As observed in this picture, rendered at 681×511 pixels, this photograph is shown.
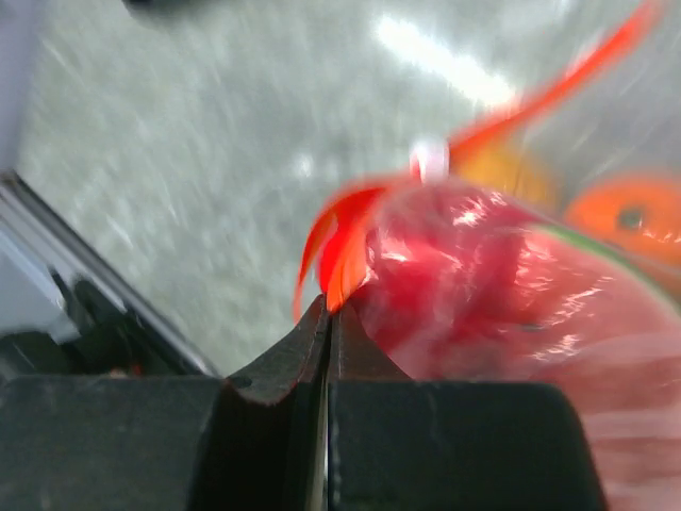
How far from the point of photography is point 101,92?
447 millimetres

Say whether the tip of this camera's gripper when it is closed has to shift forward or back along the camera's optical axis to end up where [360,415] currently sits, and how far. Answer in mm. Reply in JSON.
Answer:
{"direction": "back", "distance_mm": 117}

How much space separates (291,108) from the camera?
0.354 m

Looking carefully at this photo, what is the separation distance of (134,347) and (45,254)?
19.4cm

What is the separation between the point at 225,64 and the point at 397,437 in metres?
0.405

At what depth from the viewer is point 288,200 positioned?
1.228 feet

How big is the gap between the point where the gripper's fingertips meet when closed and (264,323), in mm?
283

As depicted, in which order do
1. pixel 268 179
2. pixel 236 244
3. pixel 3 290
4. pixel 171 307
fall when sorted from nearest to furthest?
pixel 268 179
pixel 236 244
pixel 171 307
pixel 3 290

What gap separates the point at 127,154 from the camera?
450 mm

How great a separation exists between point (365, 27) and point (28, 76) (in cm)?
43.6

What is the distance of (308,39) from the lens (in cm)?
33.5

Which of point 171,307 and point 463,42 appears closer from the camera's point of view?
point 463,42

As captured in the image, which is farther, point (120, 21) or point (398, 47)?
point (120, 21)

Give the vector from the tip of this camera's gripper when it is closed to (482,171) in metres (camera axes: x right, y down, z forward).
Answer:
(0.101, -0.076, 0.148)

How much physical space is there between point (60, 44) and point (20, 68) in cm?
8.0

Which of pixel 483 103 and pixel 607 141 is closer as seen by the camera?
pixel 607 141

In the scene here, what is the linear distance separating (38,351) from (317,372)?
1.450 feet

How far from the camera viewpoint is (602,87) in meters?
0.260

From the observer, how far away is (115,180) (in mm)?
466

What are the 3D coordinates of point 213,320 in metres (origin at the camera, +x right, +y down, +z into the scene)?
(-0.145, 0.072, 0.446)

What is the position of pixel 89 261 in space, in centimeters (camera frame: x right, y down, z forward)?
(-32.2, 1.0, 51.5)

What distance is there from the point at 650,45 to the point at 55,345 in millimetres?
555

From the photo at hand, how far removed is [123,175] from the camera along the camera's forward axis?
45.8cm

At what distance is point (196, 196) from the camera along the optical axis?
42.0 cm

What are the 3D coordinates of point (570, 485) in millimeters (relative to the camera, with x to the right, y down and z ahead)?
(15, 16, 29)

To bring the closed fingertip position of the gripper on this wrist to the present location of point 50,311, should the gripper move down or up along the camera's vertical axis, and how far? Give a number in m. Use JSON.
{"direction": "down", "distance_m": 0.063}

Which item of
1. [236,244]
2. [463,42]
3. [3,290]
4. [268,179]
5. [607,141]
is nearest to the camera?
[607,141]
